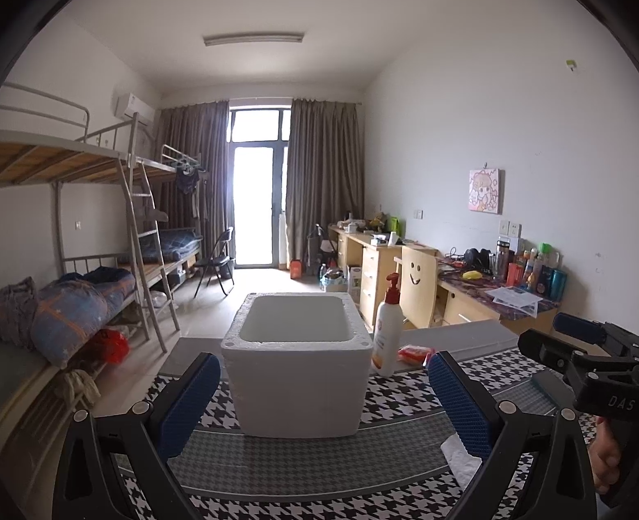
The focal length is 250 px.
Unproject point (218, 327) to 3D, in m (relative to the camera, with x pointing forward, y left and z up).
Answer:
(2.086, 0.907, -0.589)

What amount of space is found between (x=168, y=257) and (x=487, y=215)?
3.188 meters

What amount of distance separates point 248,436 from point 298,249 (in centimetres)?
359.4

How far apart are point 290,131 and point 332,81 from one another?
3.663ft

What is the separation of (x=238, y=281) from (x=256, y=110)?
2.745 metres

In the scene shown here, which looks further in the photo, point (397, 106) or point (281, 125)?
point (281, 125)

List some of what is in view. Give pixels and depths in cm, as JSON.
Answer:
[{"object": "tissue", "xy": [461, 458], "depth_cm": 21.3}, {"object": "white foam box", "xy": [299, 366], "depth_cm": 26.0}]

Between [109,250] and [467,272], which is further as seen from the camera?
[109,250]

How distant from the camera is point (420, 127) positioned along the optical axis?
2.134m

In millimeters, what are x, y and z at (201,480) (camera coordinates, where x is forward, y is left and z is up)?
(199, 151, -270)

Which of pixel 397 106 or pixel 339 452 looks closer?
pixel 339 452

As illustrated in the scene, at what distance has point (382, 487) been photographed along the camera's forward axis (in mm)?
207

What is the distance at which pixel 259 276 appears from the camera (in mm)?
3615

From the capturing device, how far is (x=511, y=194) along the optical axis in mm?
1175

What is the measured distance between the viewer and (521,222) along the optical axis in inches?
43.93

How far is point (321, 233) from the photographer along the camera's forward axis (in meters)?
3.419

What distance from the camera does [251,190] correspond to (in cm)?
378.0

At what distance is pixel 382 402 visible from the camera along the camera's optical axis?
1.215 ft
